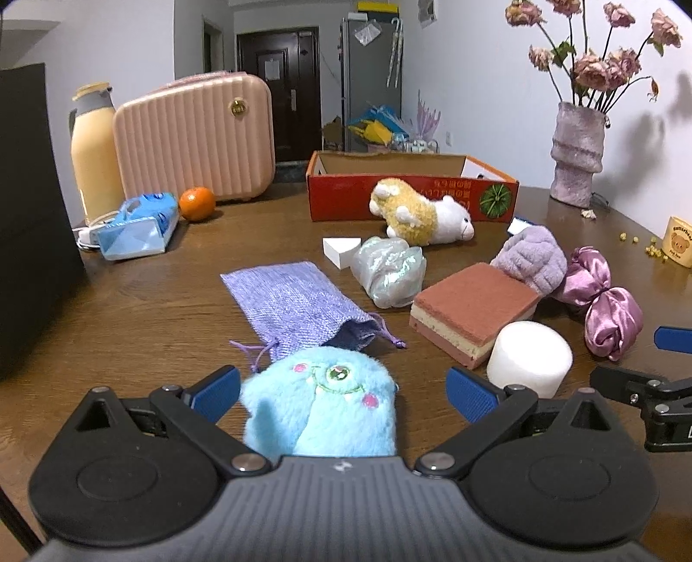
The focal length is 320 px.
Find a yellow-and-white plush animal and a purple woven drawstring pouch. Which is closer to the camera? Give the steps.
Yellow-and-white plush animal: at (416, 219), depth ≈ 35.2 cm
Purple woven drawstring pouch: at (292, 305), depth ≈ 23.2 cm
Comparison: 23.2 < 35.2
Answer: purple woven drawstring pouch
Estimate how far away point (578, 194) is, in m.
0.578
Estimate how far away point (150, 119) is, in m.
0.437
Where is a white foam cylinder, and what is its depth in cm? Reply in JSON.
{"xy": [532, 356], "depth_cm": 18.3}
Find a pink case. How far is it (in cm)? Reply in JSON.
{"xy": [205, 129], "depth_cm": 47.0}
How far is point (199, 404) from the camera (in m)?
0.098
